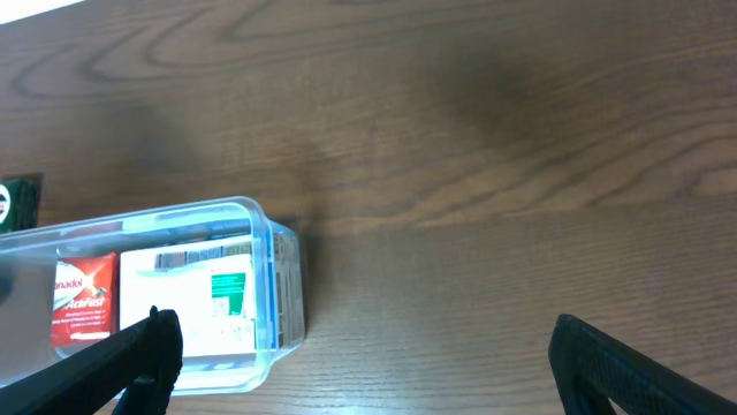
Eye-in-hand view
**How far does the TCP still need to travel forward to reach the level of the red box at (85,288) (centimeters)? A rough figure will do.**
20

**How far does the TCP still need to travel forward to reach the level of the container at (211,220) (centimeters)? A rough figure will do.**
20

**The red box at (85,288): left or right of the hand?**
left

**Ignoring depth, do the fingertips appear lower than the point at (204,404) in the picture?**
no

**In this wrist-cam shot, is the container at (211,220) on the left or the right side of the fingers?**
left

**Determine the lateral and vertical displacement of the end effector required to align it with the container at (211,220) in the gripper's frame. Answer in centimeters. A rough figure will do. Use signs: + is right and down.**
[-13, 6]

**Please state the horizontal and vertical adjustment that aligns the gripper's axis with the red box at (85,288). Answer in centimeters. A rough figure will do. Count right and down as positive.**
[-25, 13]

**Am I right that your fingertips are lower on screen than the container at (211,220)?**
yes

